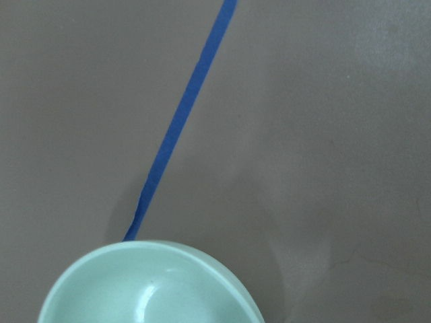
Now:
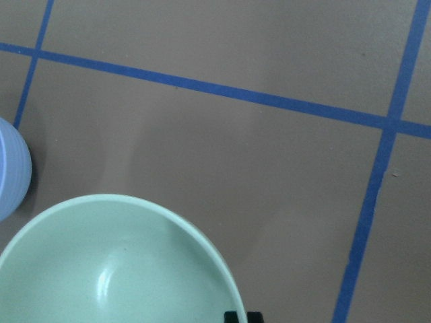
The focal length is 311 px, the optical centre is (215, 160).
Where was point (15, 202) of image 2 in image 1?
out of view
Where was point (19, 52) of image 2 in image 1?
out of view
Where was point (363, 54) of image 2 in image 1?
out of view
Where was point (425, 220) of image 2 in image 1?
[292, 10]
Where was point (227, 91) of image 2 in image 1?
out of view
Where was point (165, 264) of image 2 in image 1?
out of view
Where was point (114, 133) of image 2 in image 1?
out of view
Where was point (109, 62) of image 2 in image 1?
out of view
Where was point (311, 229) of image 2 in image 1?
[170, 23]
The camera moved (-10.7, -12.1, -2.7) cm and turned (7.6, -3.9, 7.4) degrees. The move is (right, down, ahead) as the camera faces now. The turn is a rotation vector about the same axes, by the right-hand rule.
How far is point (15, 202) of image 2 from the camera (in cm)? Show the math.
Same point in image 1: out of view, so can't triangulate
Depth ~ 31.9 cm
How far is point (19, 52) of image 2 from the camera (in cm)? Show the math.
Same point in image 1: out of view, so can't triangulate
Depth ~ 38.8 cm
